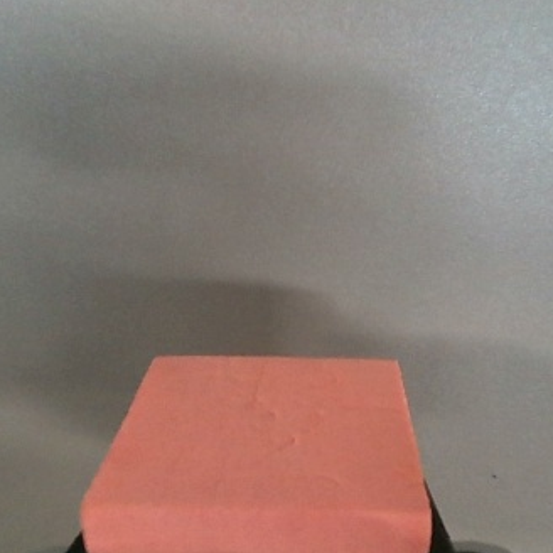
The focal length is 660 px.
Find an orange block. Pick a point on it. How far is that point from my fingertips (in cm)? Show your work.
Where the fingertips would meet: at (270, 499), depth ≈ 16.4 cm
Orange block: at (255, 508), depth ≈ 11.3 cm
Ahead = object depth − fingertip depth = 11.3 − 16.4 = -5.1 cm
Right of the fingertips ≈ 0.1 cm
Down from the fingertips ≈ -1.7 cm
Distance = √(ahead² + right² + down²) = √((-5.1)² + 0.1² + (-1.7)²) = 5.4 cm
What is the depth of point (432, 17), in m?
0.209
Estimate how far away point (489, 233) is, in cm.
22.4
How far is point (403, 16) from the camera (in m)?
0.209
